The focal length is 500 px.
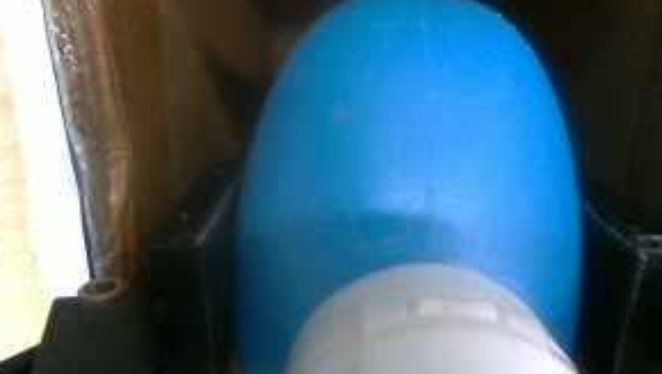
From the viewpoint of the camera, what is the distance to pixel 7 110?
0.251m

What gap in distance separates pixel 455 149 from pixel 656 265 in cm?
3.3

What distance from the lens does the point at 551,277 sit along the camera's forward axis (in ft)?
0.253

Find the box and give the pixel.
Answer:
(656,76)

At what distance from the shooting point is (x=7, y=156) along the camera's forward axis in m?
0.259

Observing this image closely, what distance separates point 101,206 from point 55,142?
0.203 m

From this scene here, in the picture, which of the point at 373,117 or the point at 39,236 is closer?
the point at 373,117

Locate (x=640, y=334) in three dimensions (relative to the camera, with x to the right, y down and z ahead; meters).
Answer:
(0.047, 0.022, 0.074)

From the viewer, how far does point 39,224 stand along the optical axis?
10.11 inches

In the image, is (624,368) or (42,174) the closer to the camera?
(624,368)

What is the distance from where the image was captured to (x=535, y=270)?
2.96 inches

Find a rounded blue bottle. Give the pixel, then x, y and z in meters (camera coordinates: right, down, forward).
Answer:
(407, 153), at (0.011, -0.005, 0.072)

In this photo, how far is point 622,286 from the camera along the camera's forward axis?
0.074 m

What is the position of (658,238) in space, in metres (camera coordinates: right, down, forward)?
(0.049, 0.008, 0.073)

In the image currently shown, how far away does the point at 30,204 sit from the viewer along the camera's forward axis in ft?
0.837

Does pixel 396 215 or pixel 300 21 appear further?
pixel 300 21

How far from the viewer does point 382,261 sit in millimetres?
71

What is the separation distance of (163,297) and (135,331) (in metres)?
0.011

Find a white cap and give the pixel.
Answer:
(441, 372)

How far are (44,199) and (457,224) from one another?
24.4 cm
